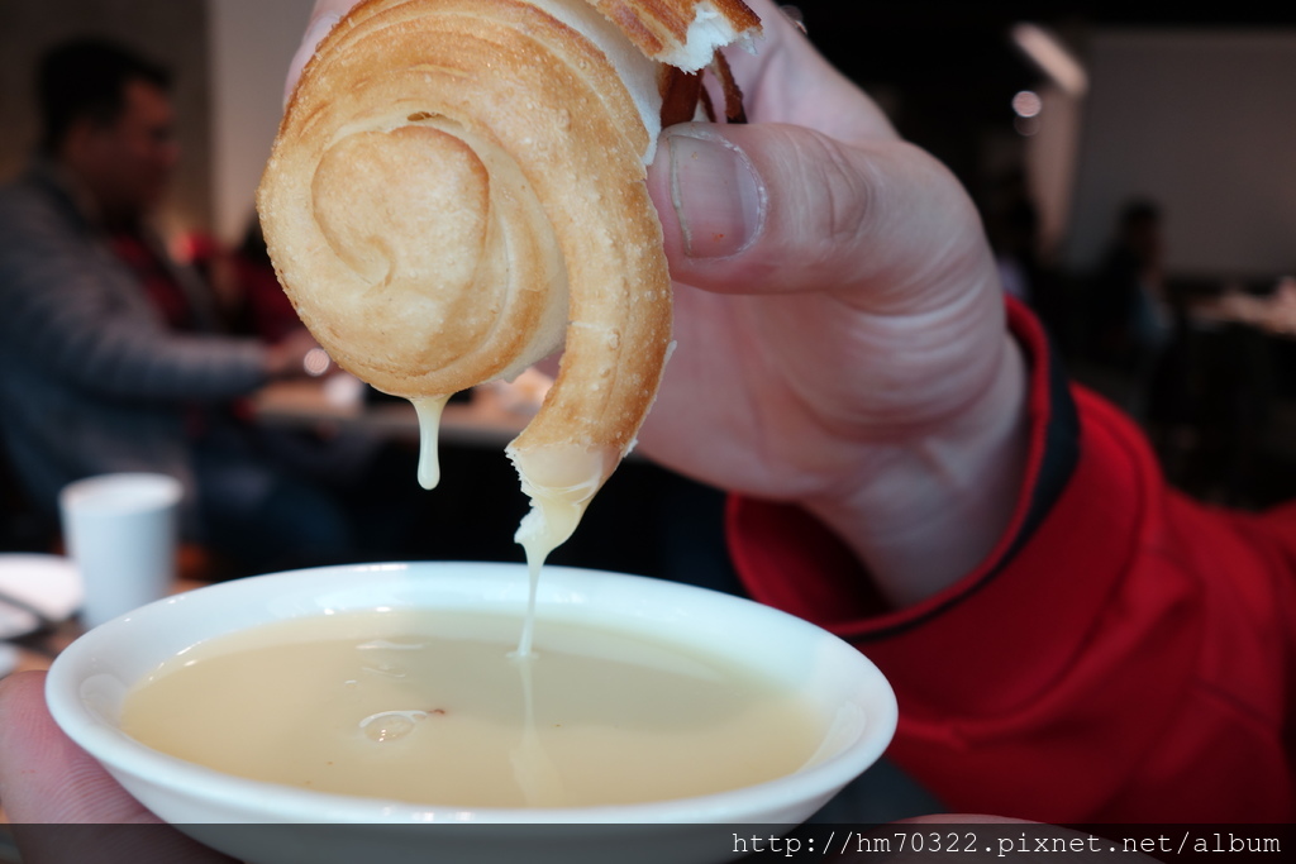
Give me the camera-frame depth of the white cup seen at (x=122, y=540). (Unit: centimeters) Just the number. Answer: 82.3
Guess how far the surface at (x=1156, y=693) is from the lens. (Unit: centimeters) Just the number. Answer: 66.0
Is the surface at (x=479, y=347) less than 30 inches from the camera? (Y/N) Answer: Y
